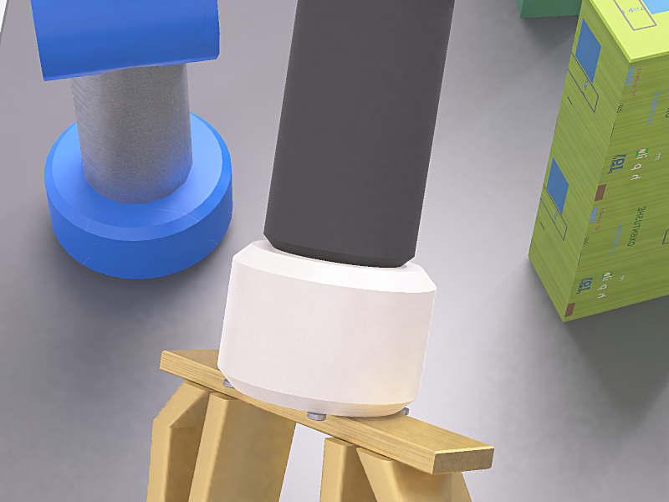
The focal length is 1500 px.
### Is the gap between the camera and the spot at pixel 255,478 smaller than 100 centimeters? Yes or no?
Yes.

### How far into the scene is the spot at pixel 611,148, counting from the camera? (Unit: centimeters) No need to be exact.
58

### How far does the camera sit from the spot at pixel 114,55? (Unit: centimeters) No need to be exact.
58

